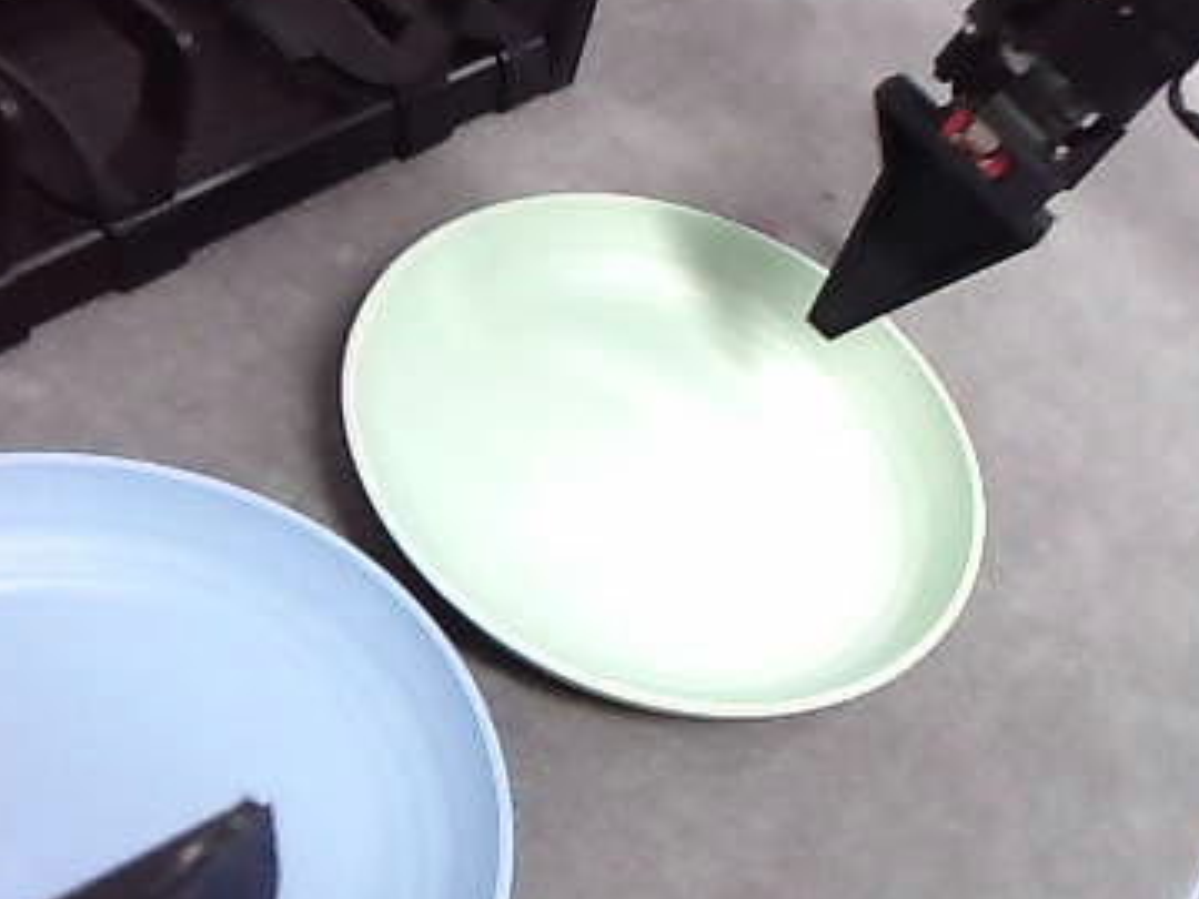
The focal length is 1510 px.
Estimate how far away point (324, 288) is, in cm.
47.6
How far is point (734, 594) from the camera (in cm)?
45.7
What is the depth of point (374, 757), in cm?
37.4
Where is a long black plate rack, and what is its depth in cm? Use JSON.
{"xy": [278, 21], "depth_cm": 52.0}
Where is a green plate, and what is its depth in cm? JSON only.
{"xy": [701, 504], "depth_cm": 47.3}
